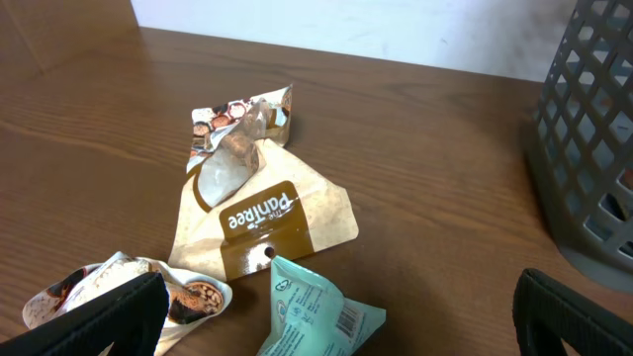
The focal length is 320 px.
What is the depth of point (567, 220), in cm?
25.7
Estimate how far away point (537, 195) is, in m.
0.33
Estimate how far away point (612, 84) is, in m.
0.22
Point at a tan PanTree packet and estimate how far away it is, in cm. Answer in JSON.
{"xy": [264, 209], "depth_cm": 26.3}
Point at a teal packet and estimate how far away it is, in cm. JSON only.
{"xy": [323, 324], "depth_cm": 18.4}
